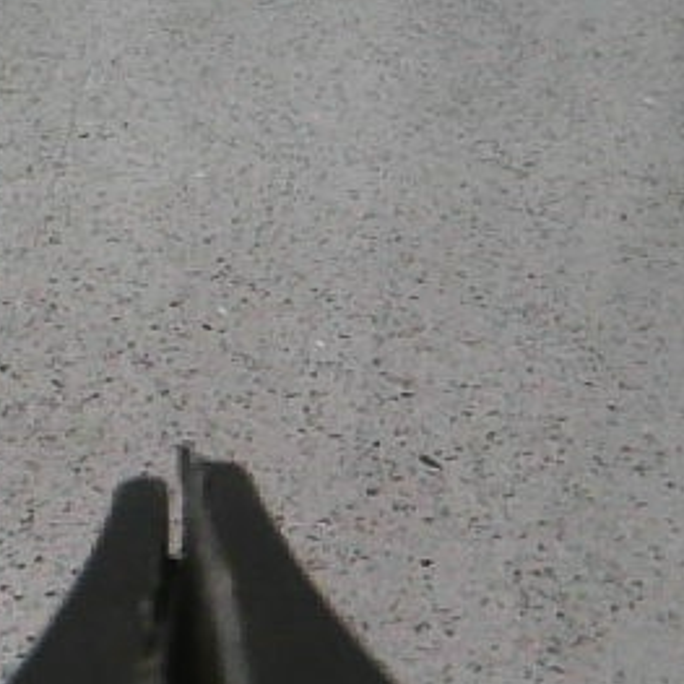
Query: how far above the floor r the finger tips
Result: 16.3 centimeters
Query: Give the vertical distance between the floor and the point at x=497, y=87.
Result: 0.0 centimeters
